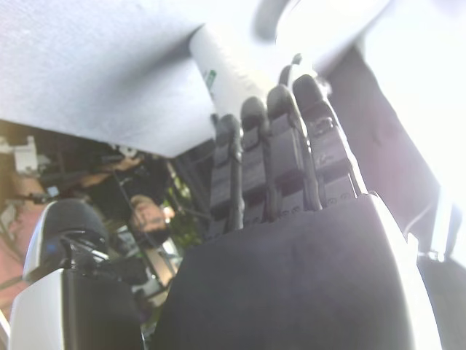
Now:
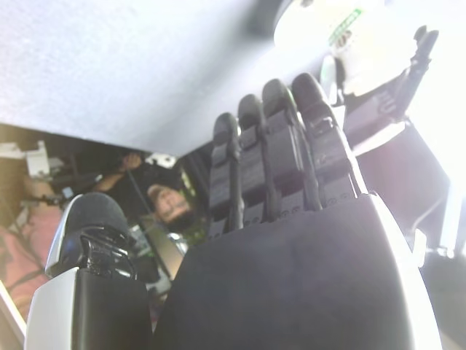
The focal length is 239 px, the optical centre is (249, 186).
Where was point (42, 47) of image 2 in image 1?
[42, 40]
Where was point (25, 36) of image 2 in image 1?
[25, 27]
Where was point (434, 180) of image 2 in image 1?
[425, 185]
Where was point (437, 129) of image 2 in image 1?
[430, 136]
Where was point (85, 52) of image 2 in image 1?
[87, 46]
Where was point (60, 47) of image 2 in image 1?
[61, 40]
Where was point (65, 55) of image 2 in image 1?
[65, 49]
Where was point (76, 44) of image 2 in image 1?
[78, 38]
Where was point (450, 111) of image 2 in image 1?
[442, 118]
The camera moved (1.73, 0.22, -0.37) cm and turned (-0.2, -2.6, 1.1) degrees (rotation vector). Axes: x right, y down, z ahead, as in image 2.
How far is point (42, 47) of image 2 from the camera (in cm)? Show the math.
Match in image 1: (42, 40)
Lens distortion: too large to triangulate
Depth by eye ≈ 22.4 cm
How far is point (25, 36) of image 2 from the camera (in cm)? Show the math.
Match in image 1: (25, 27)
Lens distortion: too large to triangulate
Depth by eye ≈ 20.6 cm
